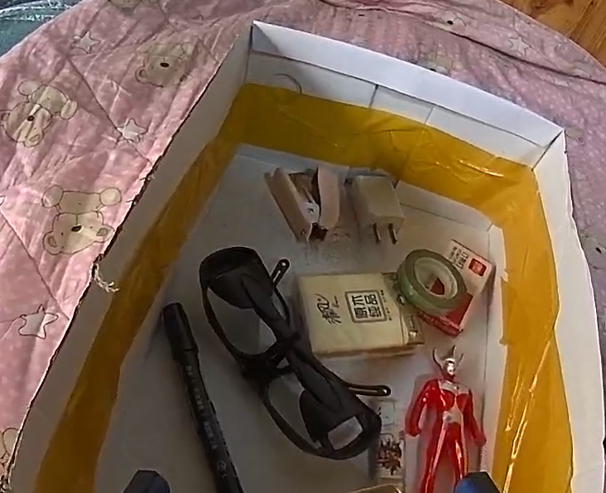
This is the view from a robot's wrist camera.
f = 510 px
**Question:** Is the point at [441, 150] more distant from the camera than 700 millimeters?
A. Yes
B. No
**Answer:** B. No

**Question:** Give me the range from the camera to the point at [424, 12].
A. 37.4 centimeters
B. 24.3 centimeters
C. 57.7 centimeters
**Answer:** C. 57.7 centimeters

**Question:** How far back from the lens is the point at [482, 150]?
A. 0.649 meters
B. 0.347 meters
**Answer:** B. 0.347 meters

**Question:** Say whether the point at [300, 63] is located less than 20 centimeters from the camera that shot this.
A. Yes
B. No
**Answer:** B. No

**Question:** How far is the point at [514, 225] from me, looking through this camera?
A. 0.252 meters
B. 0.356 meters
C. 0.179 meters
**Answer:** B. 0.356 meters

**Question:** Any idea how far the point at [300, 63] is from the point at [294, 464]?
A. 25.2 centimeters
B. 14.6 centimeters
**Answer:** A. 25.2 centimeters

